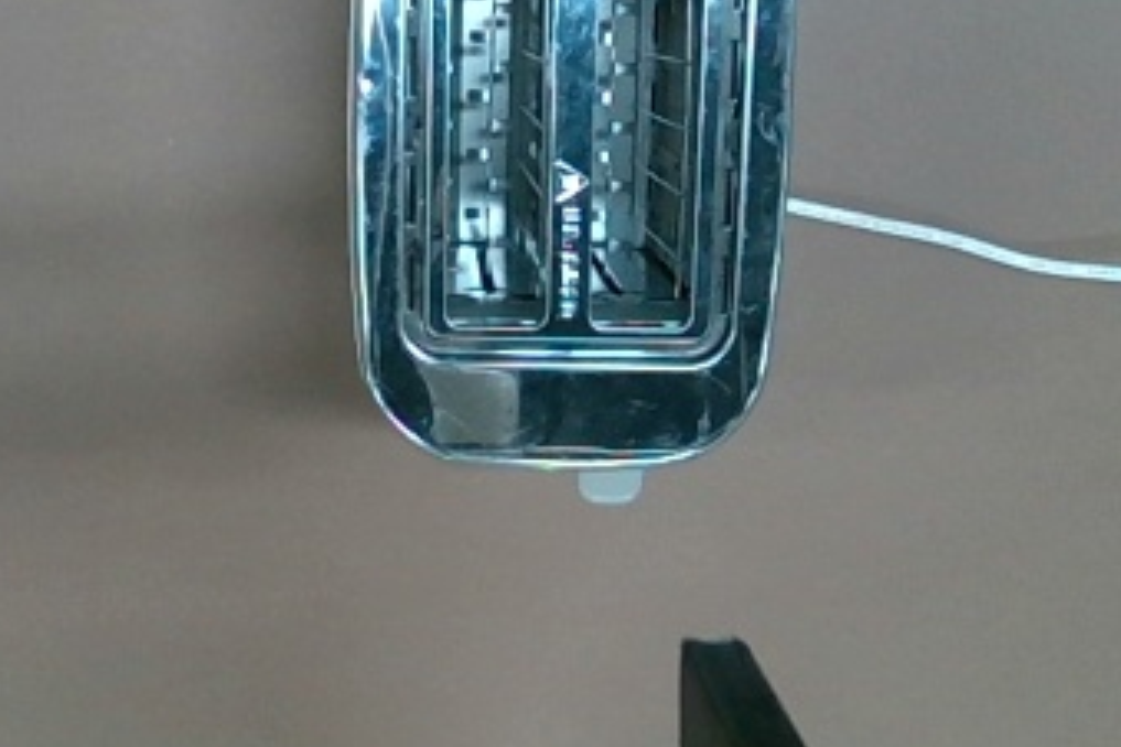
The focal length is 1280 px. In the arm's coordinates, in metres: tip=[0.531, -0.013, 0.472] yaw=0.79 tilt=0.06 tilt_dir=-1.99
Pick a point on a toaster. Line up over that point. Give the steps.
Toaster: pixel (580, 163)
Spot straight below the gripper: (398, 252)
Error right in the picture ≈ 0.065 m
Error up in the picture ≈ 0.031 m
Picture right, in the arm's axes = (cos(yaw), sin(yaw)) = (cos(0.79), sin(0.79)) = (0.704, 0.710)
Picture up, in the arm's axes = (-sin(yaw), cos(yaw)) = (-0.710, 0.704)
Move = error right * picture right + error up * picture up = 0.065 * (0.704, 0.710) + 0.031 * (-0.710, 0.704) = (0.024, 0.068) m
New position = tip + move = (0.531, -0.013) + (0.024, 0.068) = (0.555, 0.055) m
Distance to move = sqrt(0.024^2 + 0.068^2) = 0.072 m
Already lined up (within 0.02 m)? 0.072 >= 0.02, so no
